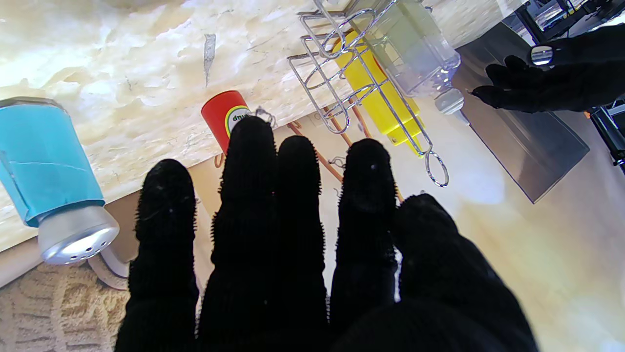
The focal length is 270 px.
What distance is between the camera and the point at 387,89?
0.942 feet

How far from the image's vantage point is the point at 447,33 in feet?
1.75

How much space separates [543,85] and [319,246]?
352 millimetres

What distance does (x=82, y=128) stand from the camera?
0.20m

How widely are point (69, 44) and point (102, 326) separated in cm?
32.8

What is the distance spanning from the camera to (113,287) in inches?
13.31

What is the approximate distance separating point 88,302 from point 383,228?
1.297 feet

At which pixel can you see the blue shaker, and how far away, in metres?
(45, 155), 0.143 metres

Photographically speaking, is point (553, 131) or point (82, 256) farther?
point (553, 131)

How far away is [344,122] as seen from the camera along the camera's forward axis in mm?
566

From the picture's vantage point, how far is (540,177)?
681 mm

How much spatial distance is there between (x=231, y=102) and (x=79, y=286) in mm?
302

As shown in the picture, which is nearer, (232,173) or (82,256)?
(232,173)

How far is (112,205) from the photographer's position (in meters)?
0.39

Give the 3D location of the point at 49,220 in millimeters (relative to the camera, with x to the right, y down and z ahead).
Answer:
(-133, 24, 138)

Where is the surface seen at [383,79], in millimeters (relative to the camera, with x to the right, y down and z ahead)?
(87, -102, 285)

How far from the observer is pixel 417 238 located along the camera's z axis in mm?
75
